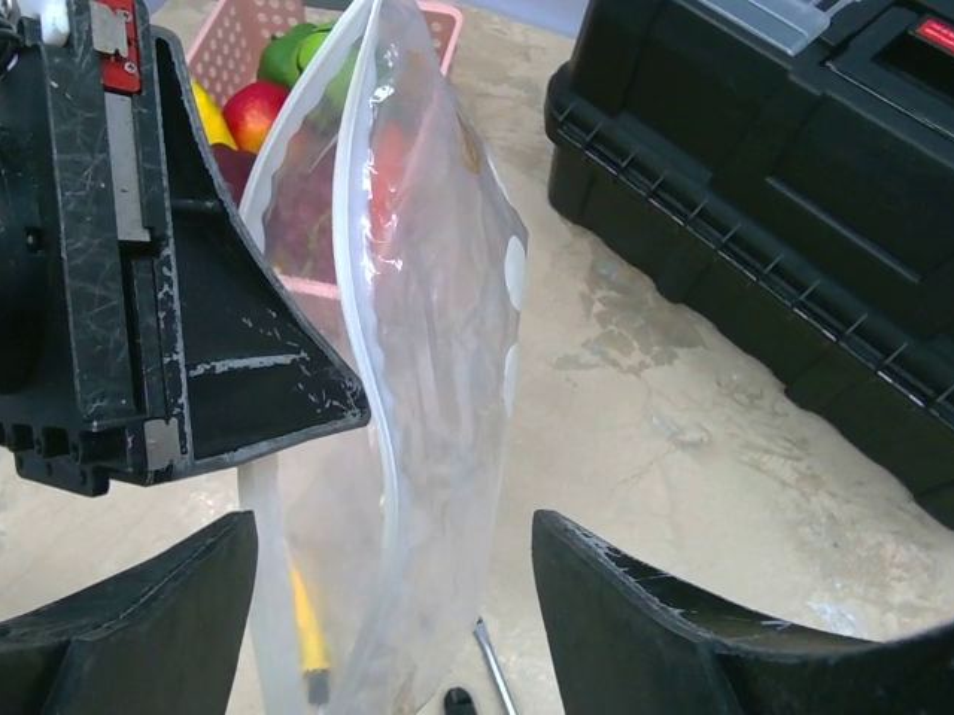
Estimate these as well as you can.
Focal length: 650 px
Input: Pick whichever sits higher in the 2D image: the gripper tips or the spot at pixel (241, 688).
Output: the gripper tips
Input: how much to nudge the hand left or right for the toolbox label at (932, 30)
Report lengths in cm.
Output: right by 28.5
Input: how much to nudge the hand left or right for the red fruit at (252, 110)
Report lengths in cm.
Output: left by 10.9
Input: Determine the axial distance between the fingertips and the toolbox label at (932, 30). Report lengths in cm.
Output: 27.9
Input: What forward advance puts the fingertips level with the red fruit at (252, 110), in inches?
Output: 16.7
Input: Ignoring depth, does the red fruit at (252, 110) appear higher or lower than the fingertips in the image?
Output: higher
